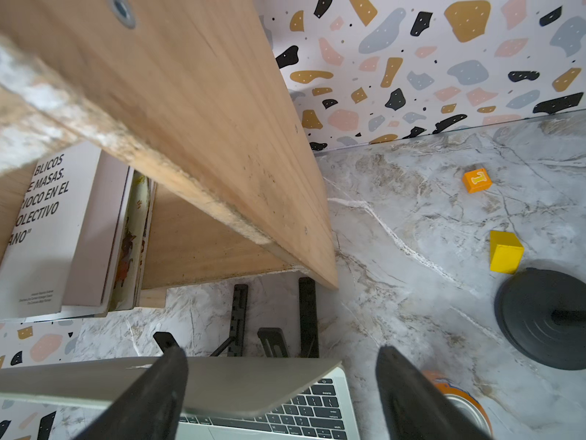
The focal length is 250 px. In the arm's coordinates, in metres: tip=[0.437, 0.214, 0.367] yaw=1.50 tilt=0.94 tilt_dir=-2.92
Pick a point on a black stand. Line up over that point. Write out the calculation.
Black stand: pixel (241, 316)
Going straight down, the gripper lands at: (365, 342)
Offset right in the image ≈ -0.220 m
Offset up in the image ≈ 0.039 m
Image right, in the arm's axes = (cos(yaw), sin(yaw)) = (cos(1.50), sin(1.50)) = (0.071, 0.997)
Image up, in the arm's axes = (-sin(yaw), cos(yaw)) = (-0.997, 0.071)
Move = offset right × image right + offset up × image up = -0.220 × (0.071, 0.997) + 0.039 × (-0.997, 0.071) = (-0.055, -0.217) m
Target = tip + move = (0.437, 0.214) + (-0.055, -0.217) = (0.382, -0.003) m
Length of the move = √((-0.055)² + (-0.217)²) = 0.224 m
Lined up to begin with (within 0.02 m)? 0.224 ≥ 0.02, so no
